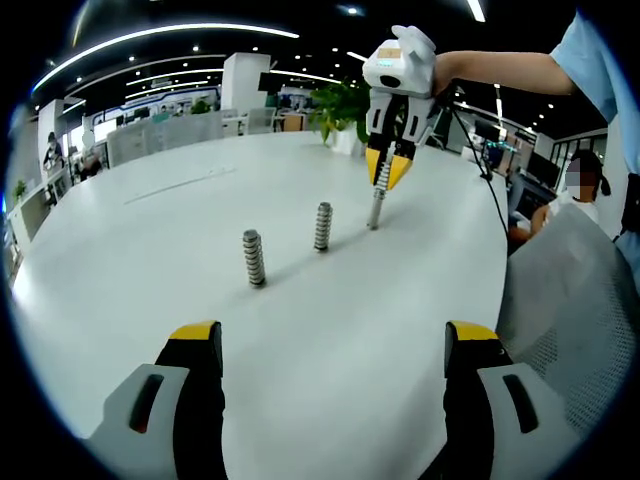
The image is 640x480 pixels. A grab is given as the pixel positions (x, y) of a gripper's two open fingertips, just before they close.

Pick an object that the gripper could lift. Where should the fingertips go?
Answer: [[307, 237], [337, 223]]

